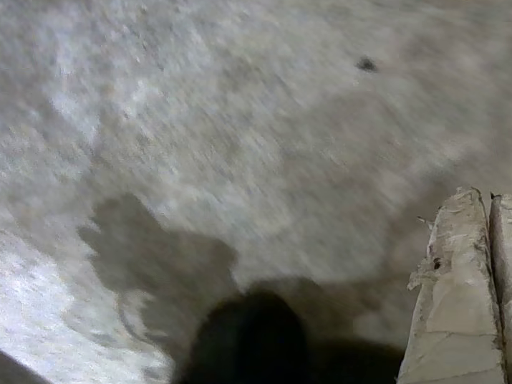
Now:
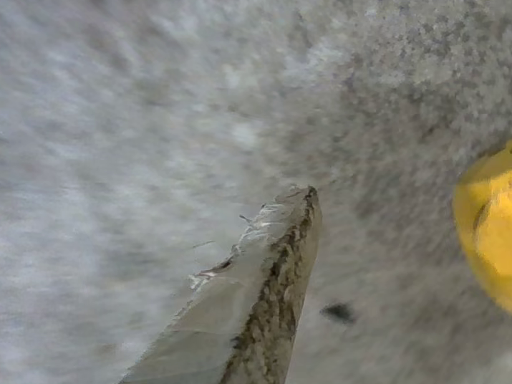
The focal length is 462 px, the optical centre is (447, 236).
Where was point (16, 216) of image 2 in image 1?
[153, 80]
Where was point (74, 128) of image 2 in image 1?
[179, 3]
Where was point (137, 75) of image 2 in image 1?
out of view
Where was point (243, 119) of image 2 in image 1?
out of view
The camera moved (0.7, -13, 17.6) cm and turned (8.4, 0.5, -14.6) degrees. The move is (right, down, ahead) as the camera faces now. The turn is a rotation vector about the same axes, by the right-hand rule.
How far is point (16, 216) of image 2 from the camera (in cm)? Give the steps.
Match in image 1: (153, 80)
Lens distortion: small
With the camera's turn undone = (153, 80) rotated by (-8.4, -0.5, 14.6) degrees = (200, 86)
Disparity in x = 200 - 16 = 184 px
Pixels from centre = 200 - 447 = -247 px
Depth = (focal length * move right - pixels from centre * move ahead) / disparity = (462 * 0.7 - (-247) * 17.6) / 184 = (323.4 - (-4347.2)) / 184 = 4670.6 / 184 = 25.4 cm
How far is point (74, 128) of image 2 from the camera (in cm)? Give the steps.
Match in image 1: (179, 3)
Lens distortion: too large to triangulate
Estimated depth: about 22.0 cm
